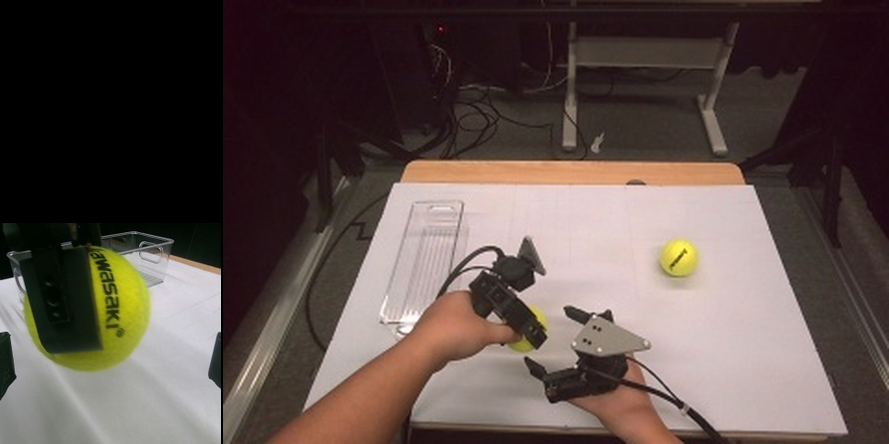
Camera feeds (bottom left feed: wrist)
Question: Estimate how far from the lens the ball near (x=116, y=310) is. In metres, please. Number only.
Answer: 0.089

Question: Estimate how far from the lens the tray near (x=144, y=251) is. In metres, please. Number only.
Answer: 0.311

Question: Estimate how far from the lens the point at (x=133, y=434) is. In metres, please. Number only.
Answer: 0.151

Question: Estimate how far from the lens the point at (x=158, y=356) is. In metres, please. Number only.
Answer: 0.220

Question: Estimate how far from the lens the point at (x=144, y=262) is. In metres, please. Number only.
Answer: 0.324

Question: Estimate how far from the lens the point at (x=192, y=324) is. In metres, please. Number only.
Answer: 0.272

